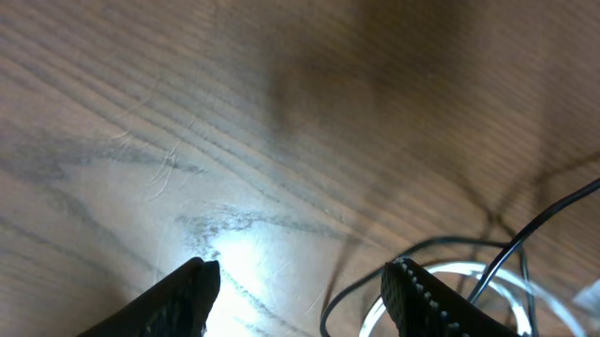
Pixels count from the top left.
From the viewpoint of this photo, the spot at pixel (x=322, y=136) is 0.163 m away.
Seen from the camera, the spot at pixel (x=495, y=125) lies at a depth of 0.168 m.
The distance between the lens and the spot at pixel (x=30, y=105) is 0.150 m.
The spot at pixel (x=385, y=176) lies at roughly 0.171 m from the camera.
